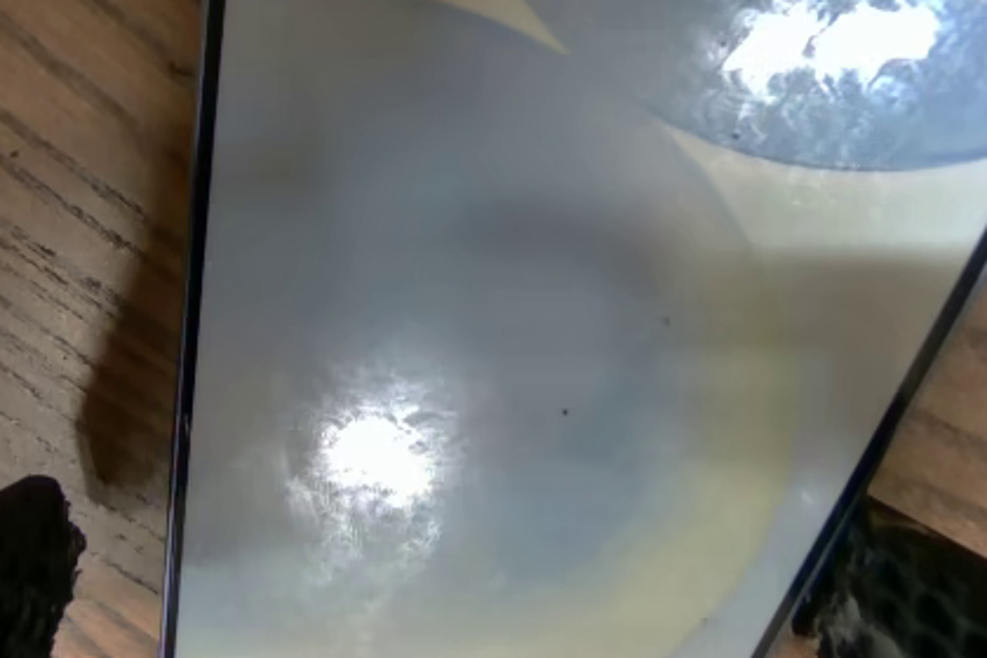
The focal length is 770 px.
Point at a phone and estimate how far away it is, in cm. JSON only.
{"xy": [645, 88], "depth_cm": 7.2}
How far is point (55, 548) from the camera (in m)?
0.092
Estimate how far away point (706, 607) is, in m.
0.096
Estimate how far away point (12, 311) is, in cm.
9.1
